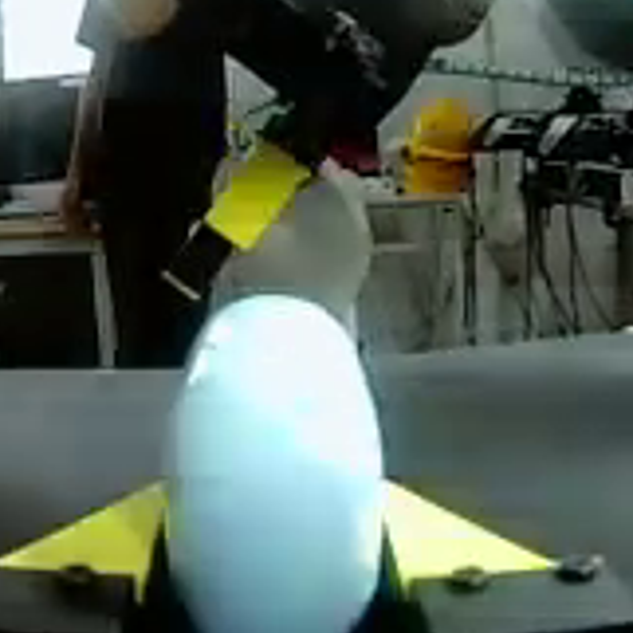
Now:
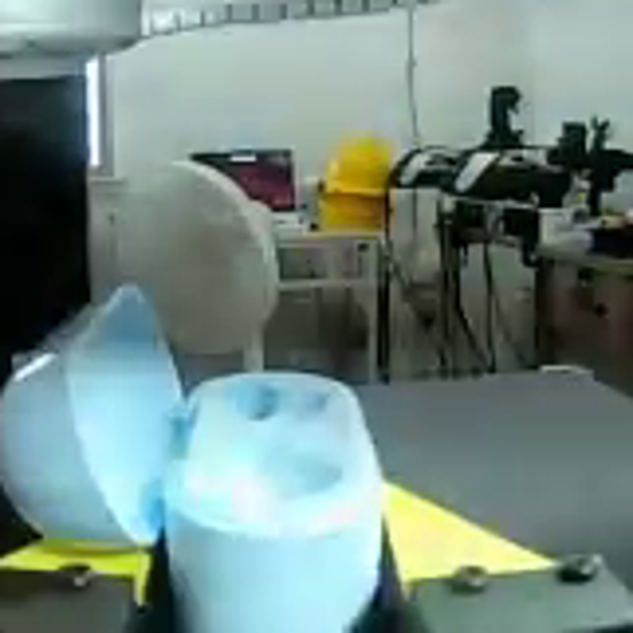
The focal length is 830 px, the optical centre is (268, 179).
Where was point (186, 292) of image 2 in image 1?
[277, 265]
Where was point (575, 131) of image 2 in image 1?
out of view
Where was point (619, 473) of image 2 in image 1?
out of view
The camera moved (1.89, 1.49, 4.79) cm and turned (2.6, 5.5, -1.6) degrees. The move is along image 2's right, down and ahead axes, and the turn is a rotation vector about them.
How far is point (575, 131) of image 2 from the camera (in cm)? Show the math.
Match in image 1: out of view, so can't triangulate
Depth by eye ≈ 181.3 cm
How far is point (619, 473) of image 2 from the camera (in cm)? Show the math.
Match in image 1: out of view, so can't triangulate
Depth by eye ≈ 46.1 cm
